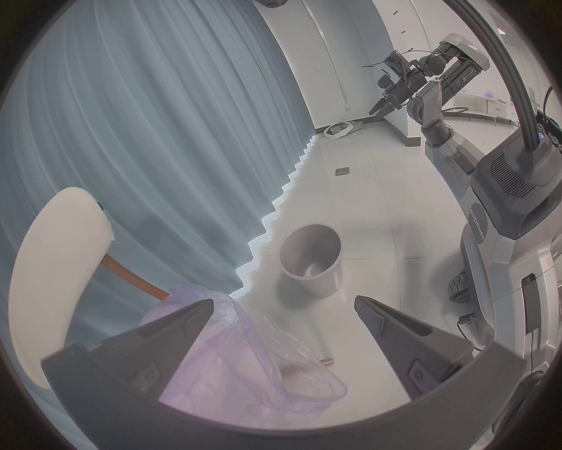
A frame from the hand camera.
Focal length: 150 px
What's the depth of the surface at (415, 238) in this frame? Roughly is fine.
The surface at (415, 238) sits about 546 mm away.
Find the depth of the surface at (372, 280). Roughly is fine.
527 mm or so.
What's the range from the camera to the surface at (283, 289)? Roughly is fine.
Close to 670 mm.
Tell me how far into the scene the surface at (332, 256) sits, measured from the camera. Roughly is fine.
Depth: 590 mm.
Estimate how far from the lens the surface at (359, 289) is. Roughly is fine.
Maybe 526 mm.
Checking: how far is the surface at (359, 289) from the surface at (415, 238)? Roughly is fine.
It comes to 358 mm.
